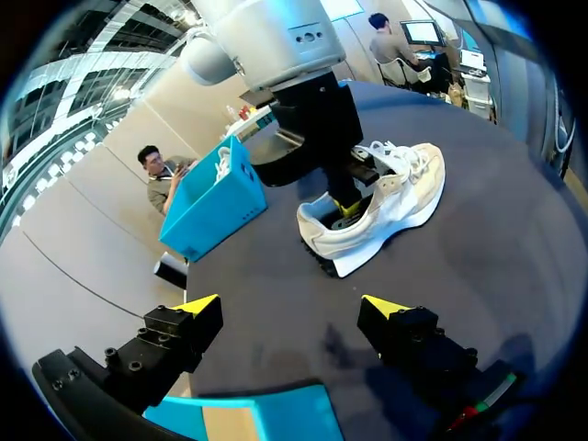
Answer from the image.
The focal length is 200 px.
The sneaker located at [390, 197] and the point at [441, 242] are 12 cm apart.
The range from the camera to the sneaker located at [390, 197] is 22 cm.
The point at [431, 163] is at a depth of 23 cm.
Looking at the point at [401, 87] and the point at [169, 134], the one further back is the point at [169, 134].
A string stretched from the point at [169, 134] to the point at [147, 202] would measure 98 cm.
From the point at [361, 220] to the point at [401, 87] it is 228 cm.
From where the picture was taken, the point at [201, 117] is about 202 cm away.
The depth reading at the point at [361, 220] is 23 cm.
